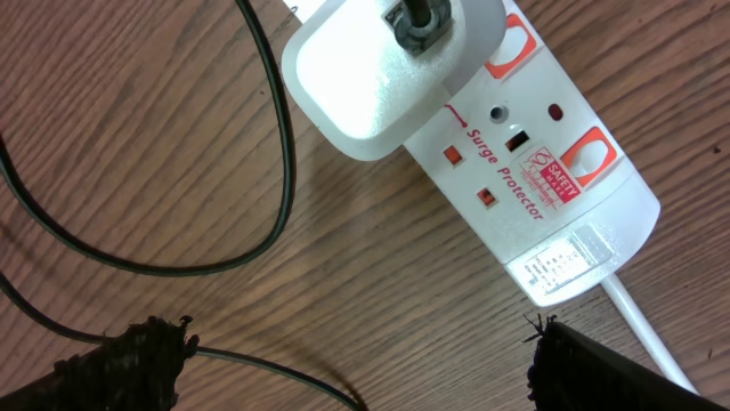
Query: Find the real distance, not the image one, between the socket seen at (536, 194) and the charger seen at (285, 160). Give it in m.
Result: About 0.115 meters, straight-line.
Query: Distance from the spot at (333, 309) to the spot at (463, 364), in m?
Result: Close to 0.079 meters.
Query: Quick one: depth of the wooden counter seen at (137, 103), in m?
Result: Around 0.188 meters.
